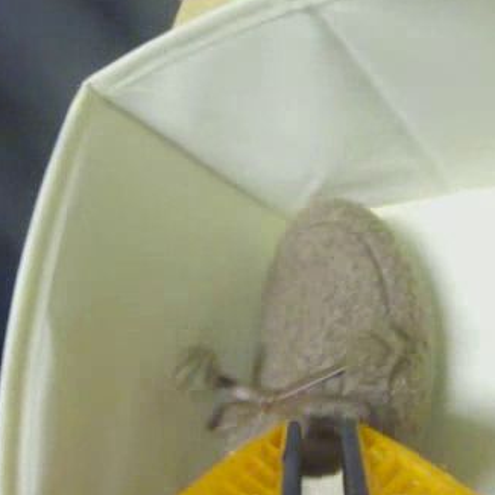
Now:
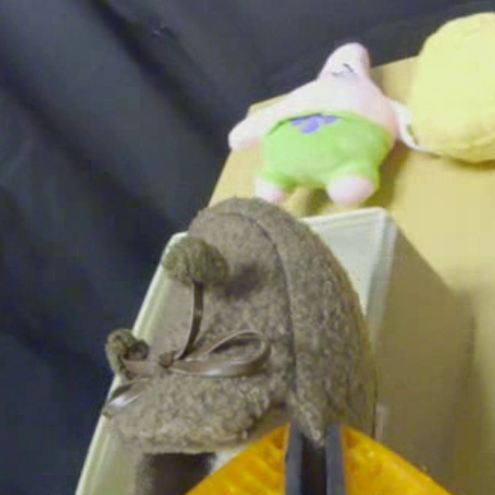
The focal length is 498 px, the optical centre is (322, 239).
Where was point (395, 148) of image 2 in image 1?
out of view
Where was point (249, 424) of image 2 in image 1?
moved
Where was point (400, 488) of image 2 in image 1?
on the gripper
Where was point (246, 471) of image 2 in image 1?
on the gripper
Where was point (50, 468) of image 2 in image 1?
hidden
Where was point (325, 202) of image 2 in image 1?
hidden
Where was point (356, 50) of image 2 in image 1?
out of view
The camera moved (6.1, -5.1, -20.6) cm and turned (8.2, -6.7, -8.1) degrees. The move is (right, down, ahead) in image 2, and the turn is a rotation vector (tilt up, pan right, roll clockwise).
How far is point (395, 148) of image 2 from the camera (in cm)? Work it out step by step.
In image 1: out of view, so can't triangulate
Depth by eye ≈ 55.6 cm
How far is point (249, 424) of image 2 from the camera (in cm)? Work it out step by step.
In image 1: it moved, so can't triangulate
Depth by eye ≈ 13.3 cm
